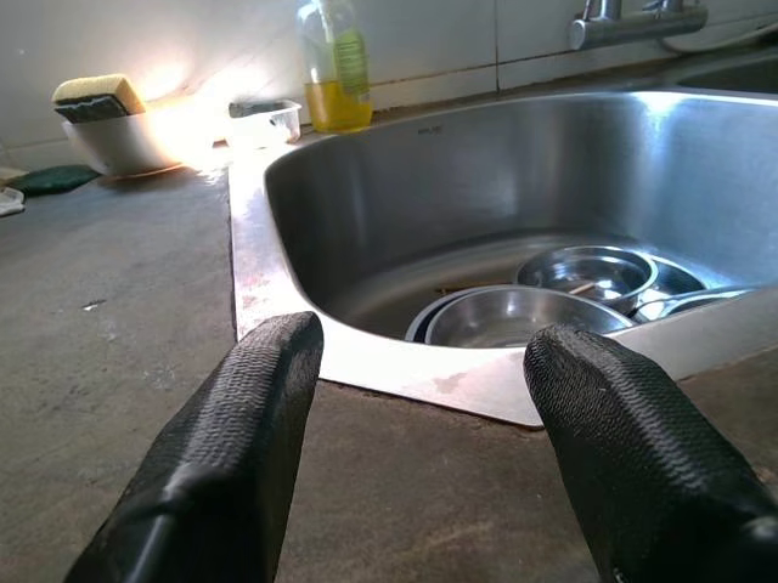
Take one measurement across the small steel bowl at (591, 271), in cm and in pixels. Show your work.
True size ≈ 12.4 cm
Edge pixels: (535, 256), (649, 288)
Size in pixels = √((649 − 535)² + (288 − 256)²) = 118 px
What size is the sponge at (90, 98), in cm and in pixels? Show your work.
True size ≈ 6.9 cm
Edge pixels: (54, 103), (136, 93)
Size in pixels = √((136 − 54)² + (103 − 93)²) = 83 px
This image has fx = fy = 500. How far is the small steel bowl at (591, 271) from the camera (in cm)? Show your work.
Depth = focal length × true size / size in pixels = 500 × 12.4 / 118 = 52.5 cm
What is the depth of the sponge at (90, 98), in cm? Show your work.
Depth = focal length × true size / size in pixels = 500 × 6.9 / 83 = 41.6 cm
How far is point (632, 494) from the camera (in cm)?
6.5
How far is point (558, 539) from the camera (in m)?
0.099
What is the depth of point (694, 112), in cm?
49.2
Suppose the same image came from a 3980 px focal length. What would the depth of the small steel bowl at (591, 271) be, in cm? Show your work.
Depth = focal length × true size / size in pixels = 3980 × 12.4 / 118 = 418.2 cm
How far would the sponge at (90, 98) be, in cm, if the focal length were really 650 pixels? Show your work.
Depth = focal length × true size / size in pixels = 650 × 6.9 / 83 = 54.0 cm
